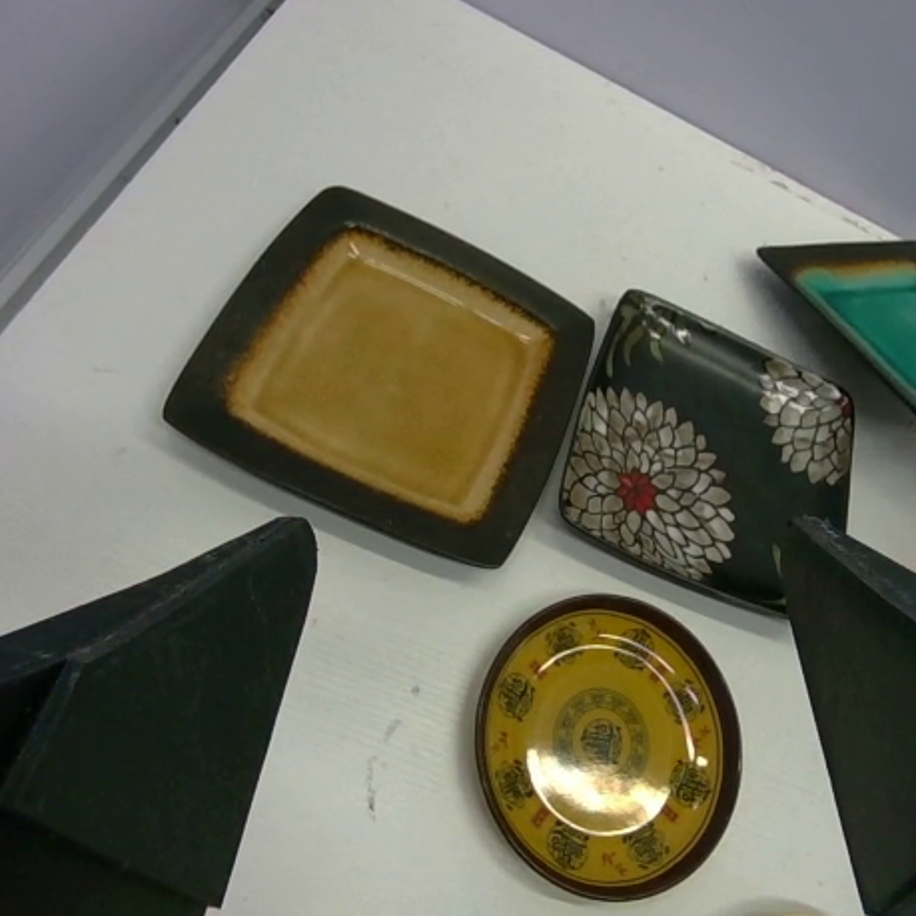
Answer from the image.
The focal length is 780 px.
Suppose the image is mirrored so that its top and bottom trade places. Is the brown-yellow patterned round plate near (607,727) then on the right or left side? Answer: Right.
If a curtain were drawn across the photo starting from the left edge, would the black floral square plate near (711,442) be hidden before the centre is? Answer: No.
